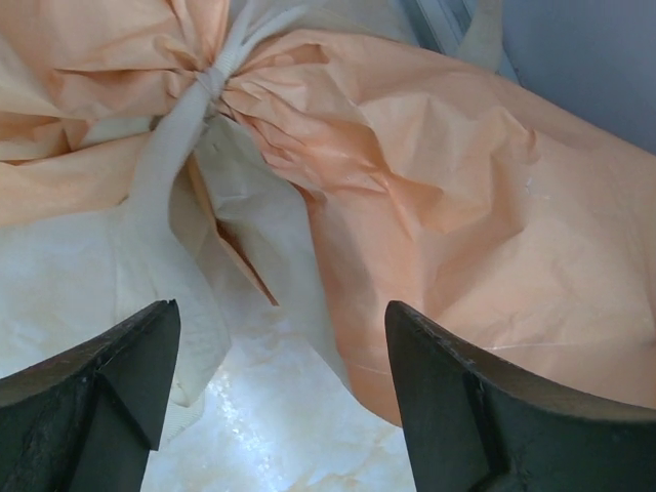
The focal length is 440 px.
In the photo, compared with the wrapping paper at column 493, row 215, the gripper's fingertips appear lower.
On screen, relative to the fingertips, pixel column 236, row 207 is higher.
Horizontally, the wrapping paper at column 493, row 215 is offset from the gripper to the right.
